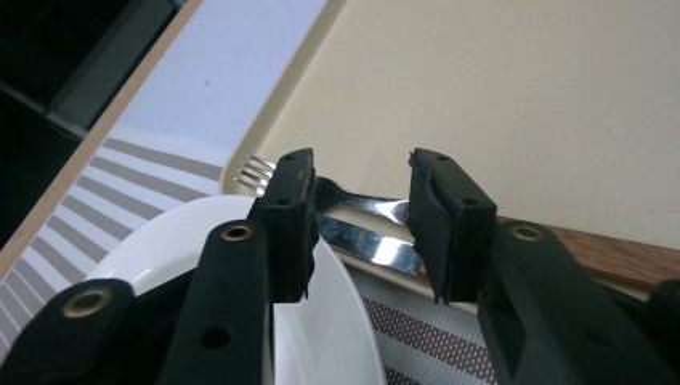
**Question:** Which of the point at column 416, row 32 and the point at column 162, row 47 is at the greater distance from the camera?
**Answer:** the point at column 162, row 47

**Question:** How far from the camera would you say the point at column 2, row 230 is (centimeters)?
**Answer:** ~133.4cm

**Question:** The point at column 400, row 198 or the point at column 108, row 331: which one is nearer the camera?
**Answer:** the point at column 108, row 331

